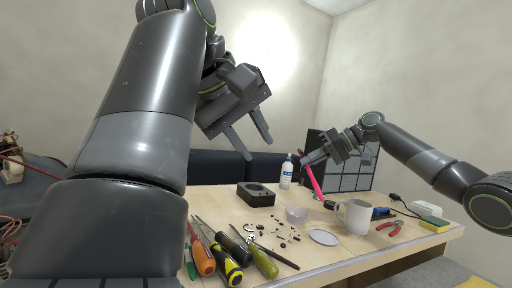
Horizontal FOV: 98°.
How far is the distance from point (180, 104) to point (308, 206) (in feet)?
2.673

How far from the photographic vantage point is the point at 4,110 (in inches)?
63.67

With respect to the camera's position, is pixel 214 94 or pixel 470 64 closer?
pixel 214 94

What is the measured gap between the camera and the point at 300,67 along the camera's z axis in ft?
9.228

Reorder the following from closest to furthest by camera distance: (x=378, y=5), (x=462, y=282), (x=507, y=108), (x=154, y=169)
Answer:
(x=154, y=169) < (x=462, y=282) < (x=507, y=108) < (x=378, y=5)

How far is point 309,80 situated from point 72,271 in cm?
306.1

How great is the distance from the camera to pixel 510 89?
59.67 inches

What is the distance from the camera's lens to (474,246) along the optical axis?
1.621 m

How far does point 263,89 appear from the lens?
0.309m

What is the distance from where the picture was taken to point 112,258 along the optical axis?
10.6 centimetres

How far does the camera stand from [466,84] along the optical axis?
5.632 feet

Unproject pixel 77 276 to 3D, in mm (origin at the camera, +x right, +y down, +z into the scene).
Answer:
(-79, 59, 99)

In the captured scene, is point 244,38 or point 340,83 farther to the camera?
point 340,83

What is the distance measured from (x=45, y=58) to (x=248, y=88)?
2.228 metres

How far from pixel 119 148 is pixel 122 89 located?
4.9 centimetres

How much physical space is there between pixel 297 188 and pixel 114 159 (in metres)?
1.040

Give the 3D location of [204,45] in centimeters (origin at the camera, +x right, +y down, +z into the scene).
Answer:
(-5.1, -9.8, 22.2)

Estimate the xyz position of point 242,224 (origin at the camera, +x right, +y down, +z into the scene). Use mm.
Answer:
(-40, 241, 664)

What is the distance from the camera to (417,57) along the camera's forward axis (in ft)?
6.644

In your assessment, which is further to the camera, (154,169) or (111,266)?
(154,169)

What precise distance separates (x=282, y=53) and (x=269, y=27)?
320mm

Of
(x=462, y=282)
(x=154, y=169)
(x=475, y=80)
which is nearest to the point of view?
(x=154, y=169)

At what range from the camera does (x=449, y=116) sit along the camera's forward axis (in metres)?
1.795
